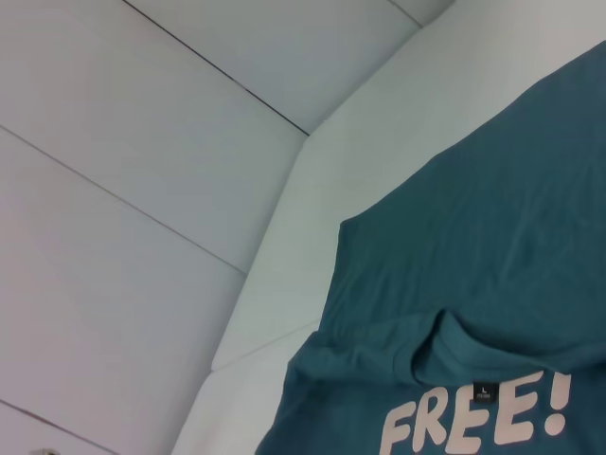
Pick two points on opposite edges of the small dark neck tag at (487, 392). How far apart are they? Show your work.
Physical span ≈ 1.7 cm
Endpoints: (473, 392), (498, 392)
Span in the image = 498 - 473 = 25 px
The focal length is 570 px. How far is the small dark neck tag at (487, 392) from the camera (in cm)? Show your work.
Distance from the camera = focal length * physical span / span in the image = 570 * 1.7 / 25 = 38.8 cm
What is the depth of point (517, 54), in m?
0.654
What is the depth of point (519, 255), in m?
0.451
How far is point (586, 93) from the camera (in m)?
0.498
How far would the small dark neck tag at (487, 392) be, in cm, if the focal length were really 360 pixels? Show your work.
Distance from the camera = focal length * physical span / span in the image = 360 * 1.7 / 25 = 24.5 cm
